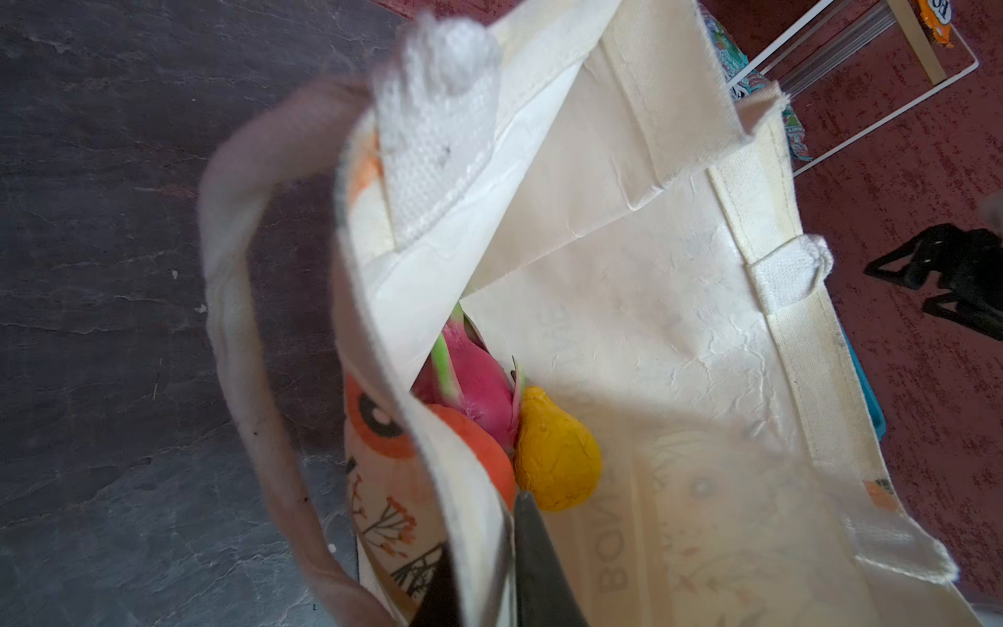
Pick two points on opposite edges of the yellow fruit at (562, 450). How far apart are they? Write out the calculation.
Actual size ≈ 6.0 cm
Edge pixels: (517, 445), (601, 455)
Size in the image = √((601 − 517)² + (455 − 445)²) = 85 px
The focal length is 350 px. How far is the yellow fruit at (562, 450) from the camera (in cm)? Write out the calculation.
Depth = focal length × actual size / size in the image = 350 × 6.0 / 85 = 24.7 cm
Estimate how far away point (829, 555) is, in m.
0.19
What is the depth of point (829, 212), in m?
0.67
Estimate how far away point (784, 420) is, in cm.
22.1
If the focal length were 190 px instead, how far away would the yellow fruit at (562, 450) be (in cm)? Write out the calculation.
Depth = focal length × actual size / size in the image = 190 × 6.0 / 85 = 13.4 cm
